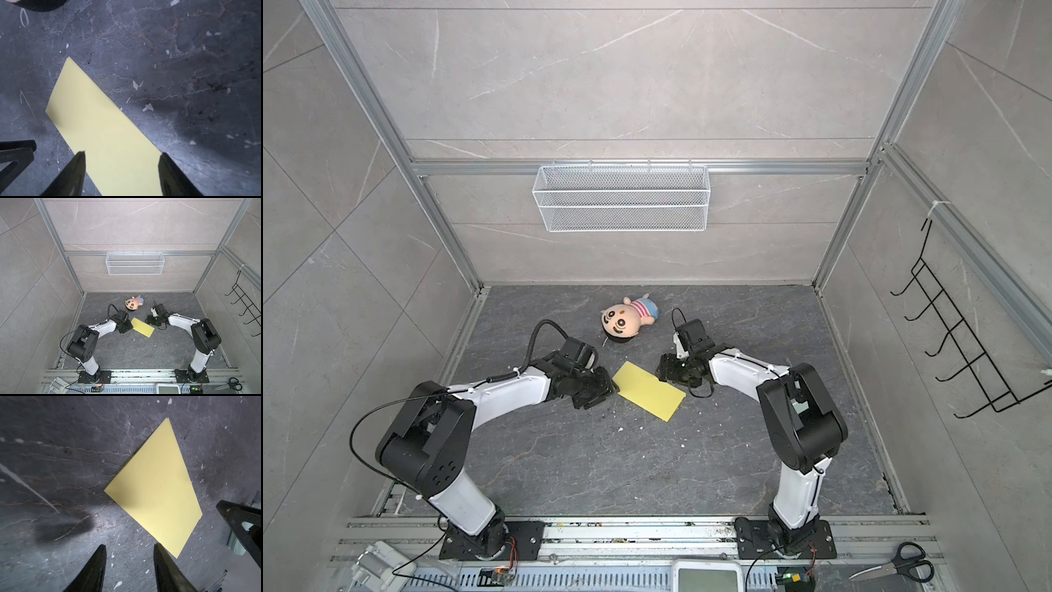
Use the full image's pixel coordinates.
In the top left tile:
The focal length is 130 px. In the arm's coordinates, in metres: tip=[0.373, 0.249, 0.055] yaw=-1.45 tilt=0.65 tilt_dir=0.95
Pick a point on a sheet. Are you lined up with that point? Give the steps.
Sheet: at (98, 121)
Where the gripper would land if it went straight down: (140, 136)
Error right in the picture: about -0.056 m
Error up in the picture: about 0.007 m
Picture right, in the arm's axes = (cos(yaw), sin(yaw)) = (cos(-1.45), sin(-1.45)) = (0.121, -0.993)
Picture up, in the arm's axes = (-sin(yaw), cos(yaw)) = (0.993, 0.121)
Move = error right * picture right + error up * picture up = -0.056 * (0.121, -0.993) + 0.007 * (0.993, 0.121) = (0.000, 0.056) m
New position = tip + move = (0.373, 0.249) + (0.000, 0.056) = (0.373, 0.305) m
Length of the move = sqrt(0.000^2 + 0.056^2) = 0.056 m
Lined up (within 0.02 m)? 0.056 >= 0.02, so no
